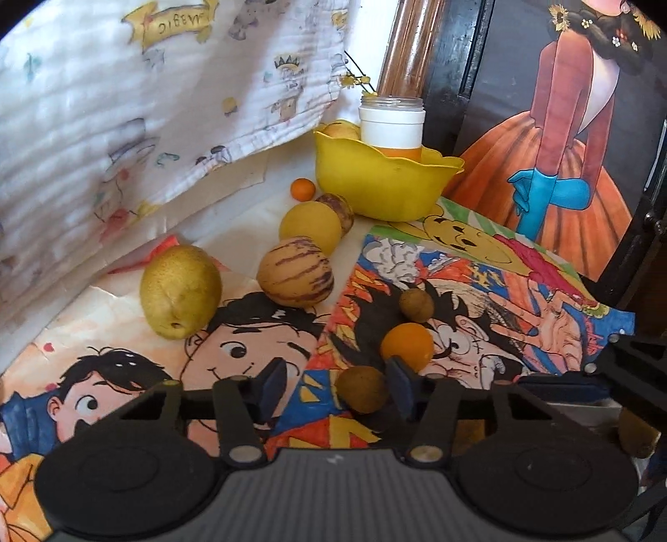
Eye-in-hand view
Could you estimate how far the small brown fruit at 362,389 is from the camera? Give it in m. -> 0.161
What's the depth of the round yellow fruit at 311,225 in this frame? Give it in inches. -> 10.0
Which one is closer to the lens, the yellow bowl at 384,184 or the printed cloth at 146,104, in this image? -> printed cloth
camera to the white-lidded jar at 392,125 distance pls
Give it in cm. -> 32.5
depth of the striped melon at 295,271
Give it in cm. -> 20.4
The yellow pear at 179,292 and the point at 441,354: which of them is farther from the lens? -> point at 441,354
